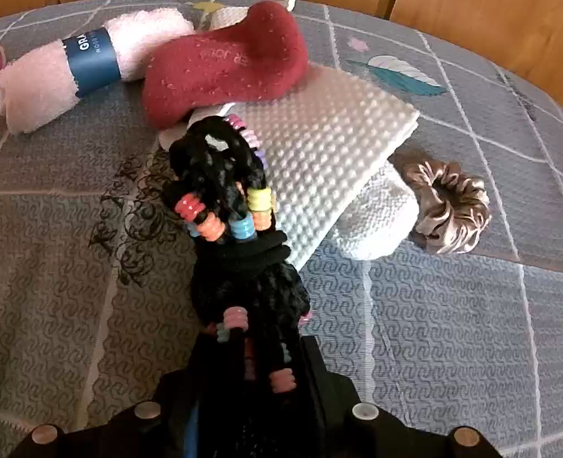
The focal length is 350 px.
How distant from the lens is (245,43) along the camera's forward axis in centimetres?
14.0

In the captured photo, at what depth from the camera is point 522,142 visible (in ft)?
0.786

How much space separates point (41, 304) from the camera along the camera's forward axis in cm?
11.0

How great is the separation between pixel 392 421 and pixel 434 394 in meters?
0.068

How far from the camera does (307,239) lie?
11.6 cm

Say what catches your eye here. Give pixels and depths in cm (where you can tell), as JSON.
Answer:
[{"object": "red sock", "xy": [228, 65], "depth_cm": 13.9}, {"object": "white bumpy cloth", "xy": [330, 143], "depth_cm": 11.5}, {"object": "pink rolled towel", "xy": [61, 78], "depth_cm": 14.5}, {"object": "brown scrunchie", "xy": [450, 206]}]

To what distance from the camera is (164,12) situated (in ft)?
0.555

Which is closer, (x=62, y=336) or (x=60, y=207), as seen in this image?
(x=62, y=336)

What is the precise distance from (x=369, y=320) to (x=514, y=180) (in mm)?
170

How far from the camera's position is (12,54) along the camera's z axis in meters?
0.196

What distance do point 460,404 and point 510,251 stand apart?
3.87 inches

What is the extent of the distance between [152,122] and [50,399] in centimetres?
13.5

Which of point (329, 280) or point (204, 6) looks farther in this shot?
point (204, 6)

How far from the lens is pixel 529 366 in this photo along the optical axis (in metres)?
0.134

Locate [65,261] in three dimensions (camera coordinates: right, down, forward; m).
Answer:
(-0.089, 0.012, 0.122)

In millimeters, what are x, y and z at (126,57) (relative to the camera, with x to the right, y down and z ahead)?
(-85, -98, 163)

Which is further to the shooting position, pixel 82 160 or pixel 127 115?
pixel 127 115

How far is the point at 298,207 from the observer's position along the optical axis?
0.116 metres
